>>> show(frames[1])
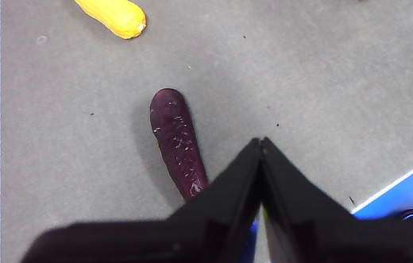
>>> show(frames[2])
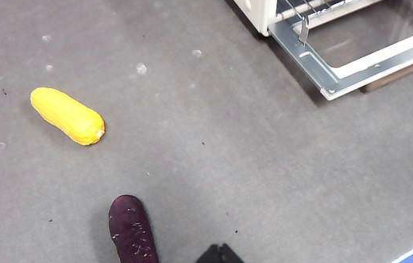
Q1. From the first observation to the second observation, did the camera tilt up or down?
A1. up

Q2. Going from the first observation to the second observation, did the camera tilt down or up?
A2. up

